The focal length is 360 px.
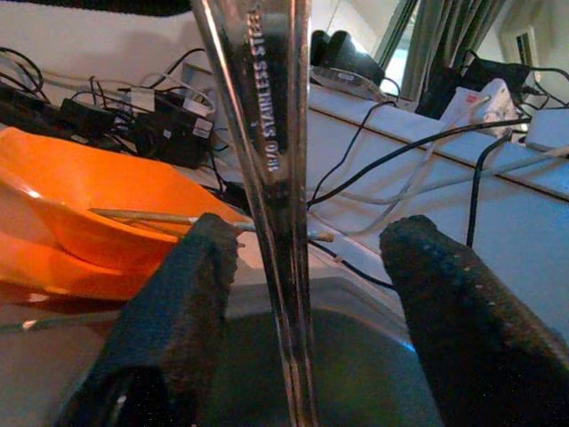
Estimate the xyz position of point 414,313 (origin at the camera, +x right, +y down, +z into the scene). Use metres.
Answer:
(0.032, 0.025, 0.087)

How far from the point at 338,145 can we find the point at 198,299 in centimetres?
50.5

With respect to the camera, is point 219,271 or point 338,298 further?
point 338,298

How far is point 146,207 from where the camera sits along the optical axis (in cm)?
34.9

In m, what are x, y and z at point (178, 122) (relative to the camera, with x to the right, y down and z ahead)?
(-0.203, -0.169, 0.687)

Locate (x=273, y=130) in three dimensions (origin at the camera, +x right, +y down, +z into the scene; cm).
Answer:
(-0.2, -1.6, 7.2)

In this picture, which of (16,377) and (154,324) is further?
(16,377)

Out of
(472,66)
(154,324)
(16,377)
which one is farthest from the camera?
(472,66)

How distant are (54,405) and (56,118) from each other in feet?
1.627

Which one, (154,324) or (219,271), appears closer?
(154,324)

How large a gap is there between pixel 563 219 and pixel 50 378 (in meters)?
0.455

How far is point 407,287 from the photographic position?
0.300 feet

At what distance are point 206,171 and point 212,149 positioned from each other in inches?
1.90

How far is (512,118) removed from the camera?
1.435 ft

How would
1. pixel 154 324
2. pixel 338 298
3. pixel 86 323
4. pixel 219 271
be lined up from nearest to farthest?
1. pixel 154 324
2. pixel 219 271
3. pixel 86 323
4. pixel 338 298

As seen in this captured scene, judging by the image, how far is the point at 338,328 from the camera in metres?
0.394

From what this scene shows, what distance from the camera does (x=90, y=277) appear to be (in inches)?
9.48

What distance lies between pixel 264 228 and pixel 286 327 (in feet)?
0.102

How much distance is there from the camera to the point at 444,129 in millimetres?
431

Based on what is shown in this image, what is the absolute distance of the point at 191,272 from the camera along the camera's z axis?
72 millimetres

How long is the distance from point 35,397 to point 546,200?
45.9cm

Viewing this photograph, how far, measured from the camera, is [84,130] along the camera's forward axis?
0.531 m

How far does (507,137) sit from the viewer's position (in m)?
0.395
